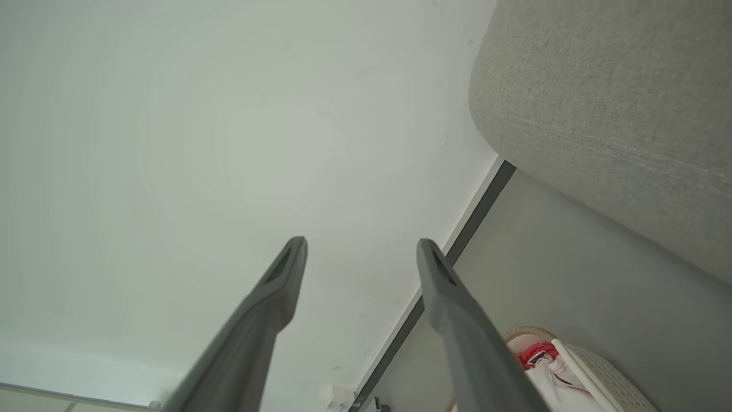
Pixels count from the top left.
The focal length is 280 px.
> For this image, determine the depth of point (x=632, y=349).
38.7 cm.
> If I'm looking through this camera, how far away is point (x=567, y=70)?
20.7 cm.
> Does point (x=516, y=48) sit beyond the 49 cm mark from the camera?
No.
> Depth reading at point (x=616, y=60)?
17.1 cm.
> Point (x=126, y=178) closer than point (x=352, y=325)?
Yes.
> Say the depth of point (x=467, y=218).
74.9 cm.
